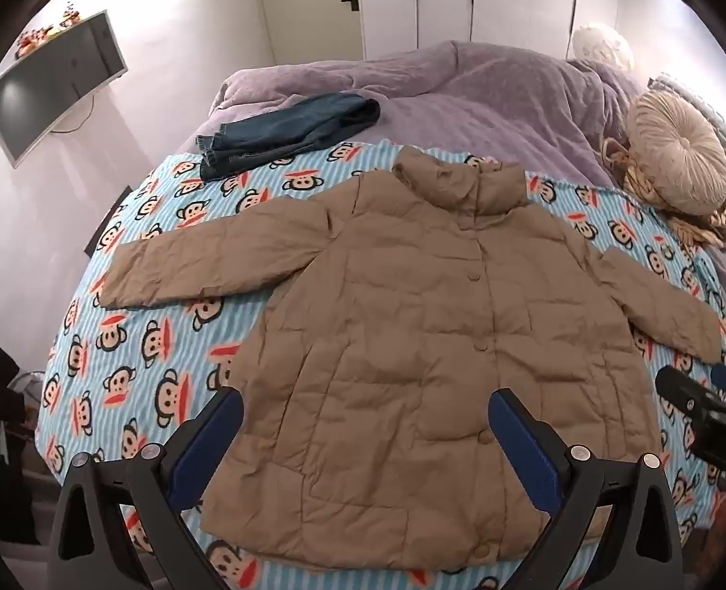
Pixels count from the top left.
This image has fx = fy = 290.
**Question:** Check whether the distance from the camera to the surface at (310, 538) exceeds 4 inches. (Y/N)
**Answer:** Y

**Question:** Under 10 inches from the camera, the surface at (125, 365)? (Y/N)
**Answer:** N

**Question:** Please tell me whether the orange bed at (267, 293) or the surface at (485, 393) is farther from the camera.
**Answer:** no orange bed in this image

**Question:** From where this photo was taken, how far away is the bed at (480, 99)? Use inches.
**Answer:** 28.7

